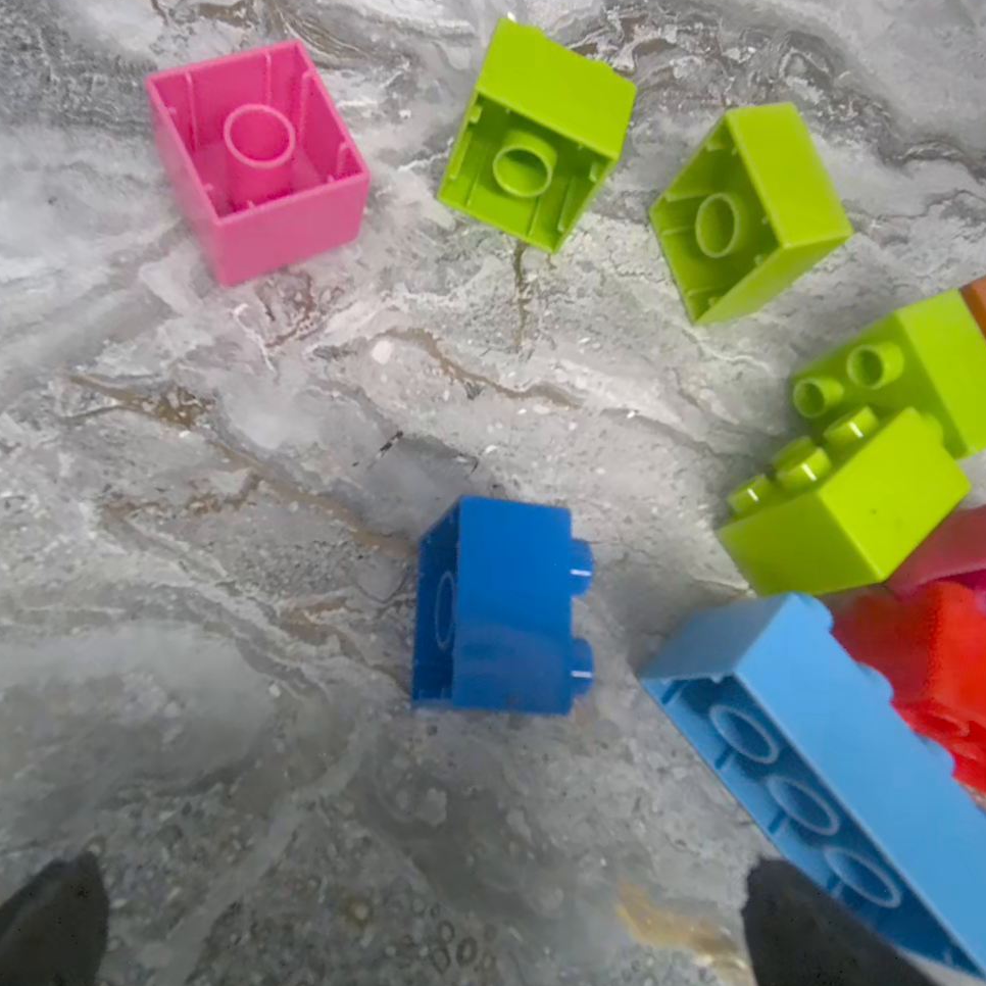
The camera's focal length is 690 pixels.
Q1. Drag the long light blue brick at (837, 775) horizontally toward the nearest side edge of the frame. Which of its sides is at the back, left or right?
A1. left

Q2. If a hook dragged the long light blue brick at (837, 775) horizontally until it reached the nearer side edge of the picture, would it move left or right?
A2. right

